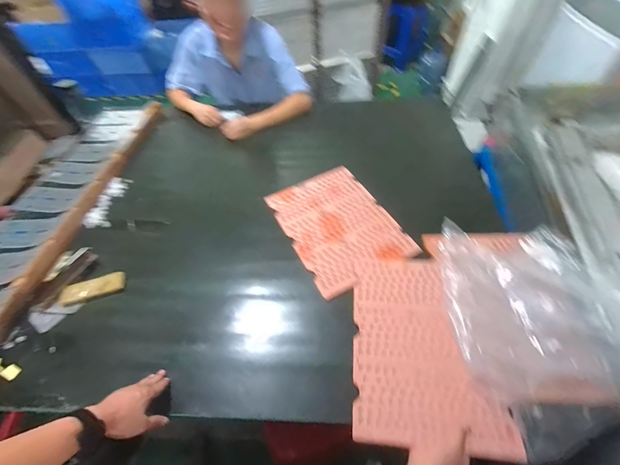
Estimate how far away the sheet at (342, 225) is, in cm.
80.8
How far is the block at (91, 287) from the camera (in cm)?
70.9
